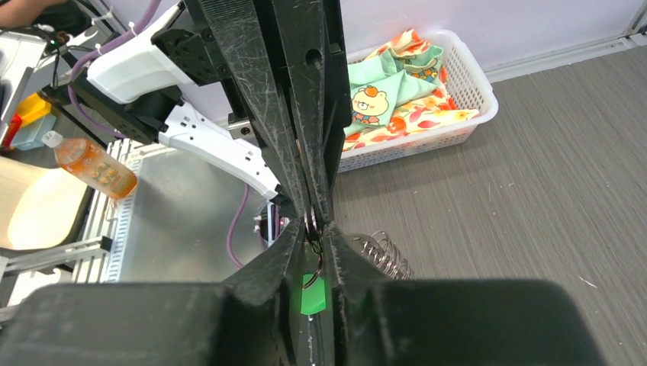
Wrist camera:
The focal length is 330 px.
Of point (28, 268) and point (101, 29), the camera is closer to point (101, 29).
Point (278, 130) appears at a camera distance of 14.7 centimeters.
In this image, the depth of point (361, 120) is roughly 62.9 centimeters.
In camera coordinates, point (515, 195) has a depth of 57.6 centimeters.
